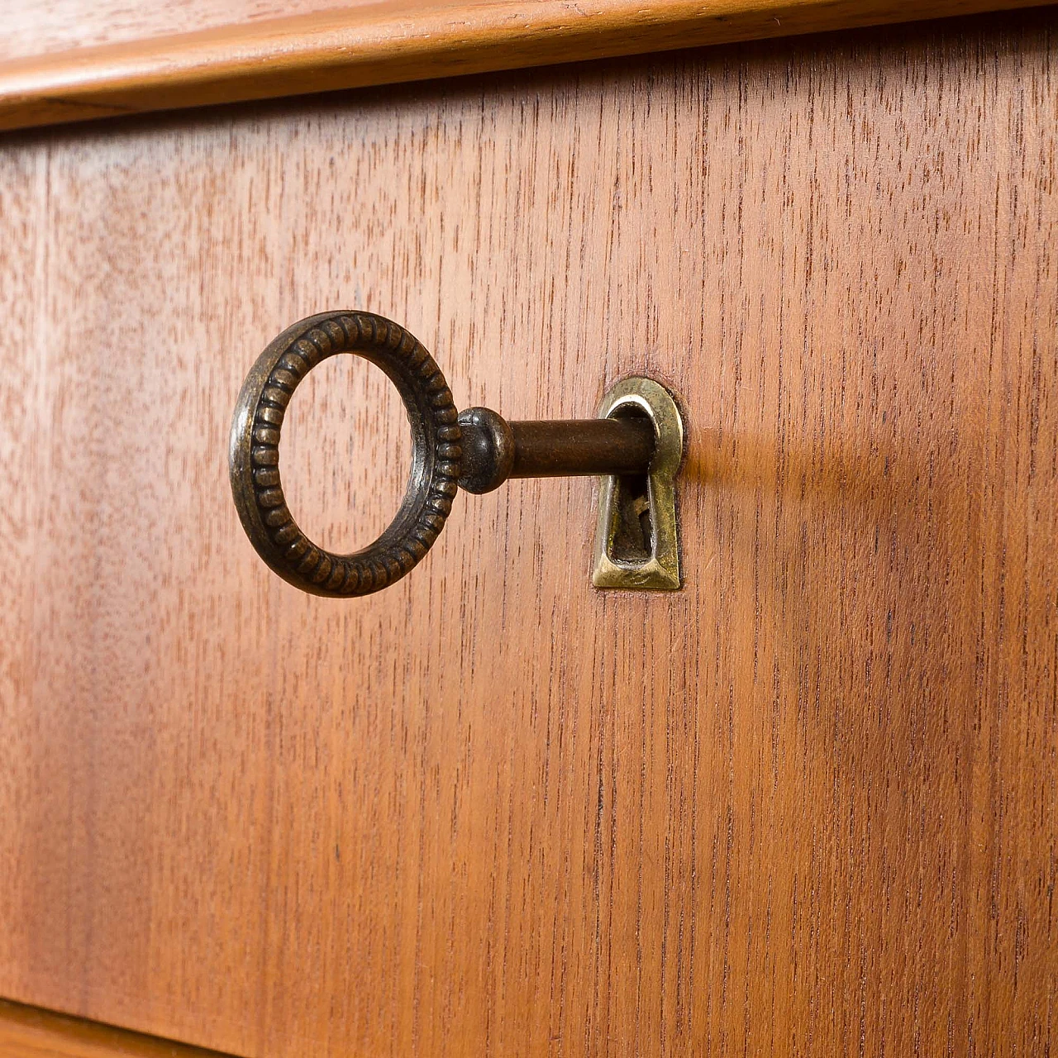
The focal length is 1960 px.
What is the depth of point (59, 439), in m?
0.30
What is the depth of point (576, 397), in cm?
26.3
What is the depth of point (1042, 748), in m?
0.23
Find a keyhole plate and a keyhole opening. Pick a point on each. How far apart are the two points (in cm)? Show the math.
Keyhole plate: pixel (636, 509), depth: about 26.0 cm
Keyhole opening: pixel (631, 511), depth: about 26.0 cm
Offset in the image plane: about 0.1 cm
Depth offset = 26.0 - 26.0 = 0.0 cm
Straight-line distance = sqrt(offset in the image plane^2 + depth offset^2) = sqrt(0.1^2 + 0.0^2) = 0.1 cm
